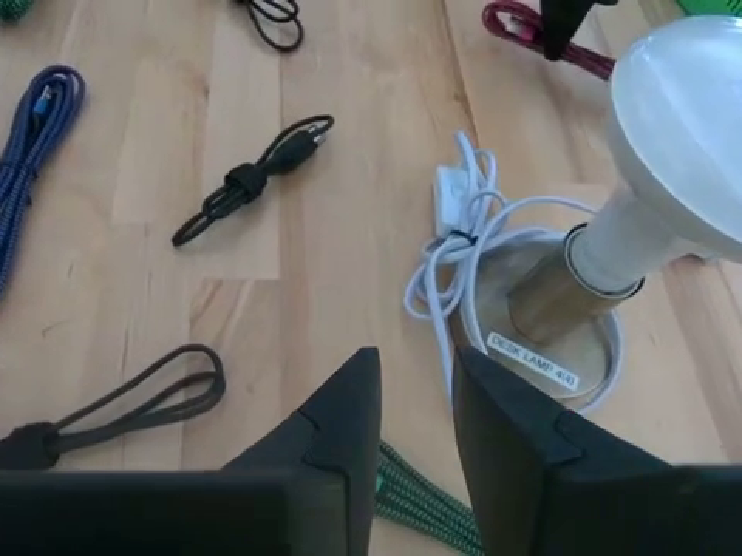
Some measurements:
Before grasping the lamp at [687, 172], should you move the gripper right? yes
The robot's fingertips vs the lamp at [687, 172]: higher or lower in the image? lower
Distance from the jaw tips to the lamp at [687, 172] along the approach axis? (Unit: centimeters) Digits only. 4.3
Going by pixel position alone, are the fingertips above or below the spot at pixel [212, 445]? above
